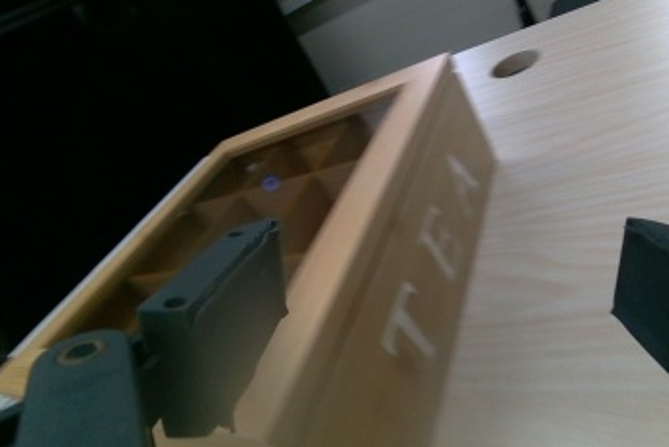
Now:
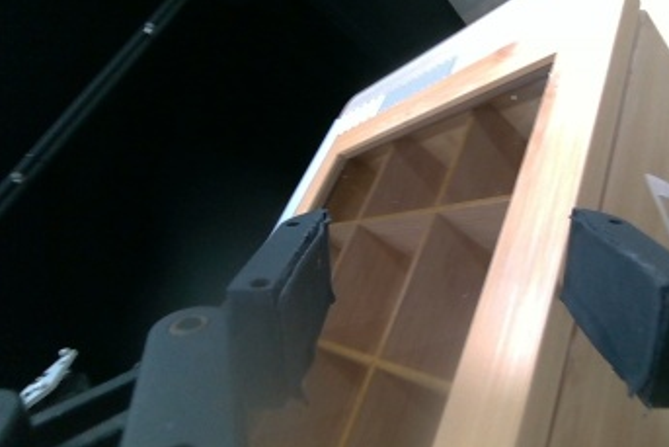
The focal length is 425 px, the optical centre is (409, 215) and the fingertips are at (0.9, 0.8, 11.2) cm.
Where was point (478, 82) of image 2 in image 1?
[353, 99]
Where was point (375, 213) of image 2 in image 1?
[255, 187]
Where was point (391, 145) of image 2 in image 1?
[273, 148]
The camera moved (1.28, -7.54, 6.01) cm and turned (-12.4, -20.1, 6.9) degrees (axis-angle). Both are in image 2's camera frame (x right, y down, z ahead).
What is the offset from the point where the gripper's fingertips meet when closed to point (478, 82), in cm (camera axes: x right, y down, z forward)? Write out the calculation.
Same point in image 1: (353, 99)
Lens distortion: small
Without the rotation = (353, 99) rotated by (12.4, 20.1, -6.9) degrees = (485, -11)
Parallax in y = -11 - 82 = -93 px
Pixels from centre = -11 - 215 = -226 px
Depth = (focal length * move down - pixels from centre * move ahead) / parallax = (425 * (-7.54) - (-226) * 6.01) / (-93) = (-3204.5 - (-1358.26)) / (-93) = -1846.24 / (-93) = 19.9 cm
Right of the camera = (x - centre x) * depth / focal length = (478 - 409) * 19.9 / 425 = 3.2 cm
Down from the camera = (y - centre y) * depth / focal length = (82 - 215) * 19.9 / 425 = -6.2 cm
Offset = (right, down, depth) - fingertips = (3.2, -6.2, 19.9) - (0.9, 0.8, 11.2) = (2.3, -7.0, 8.7) cm
Is that point where the fingertips would close? no
